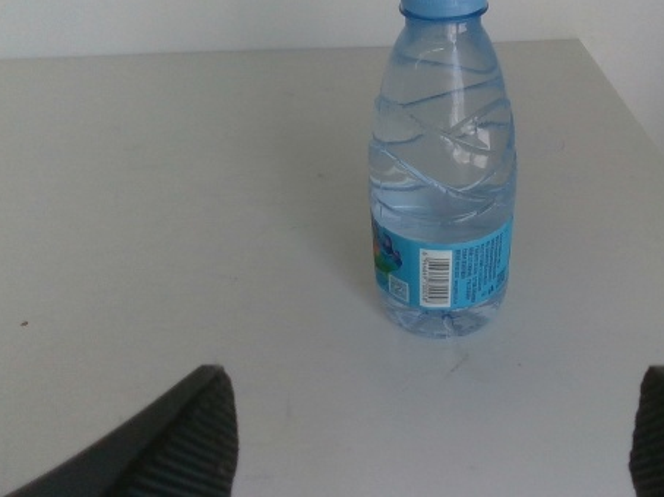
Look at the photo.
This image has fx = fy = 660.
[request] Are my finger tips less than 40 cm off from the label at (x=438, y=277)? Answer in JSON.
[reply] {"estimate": true}
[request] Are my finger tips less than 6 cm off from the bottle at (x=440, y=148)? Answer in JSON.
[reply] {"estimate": false}
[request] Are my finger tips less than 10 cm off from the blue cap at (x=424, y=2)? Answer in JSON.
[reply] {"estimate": false}
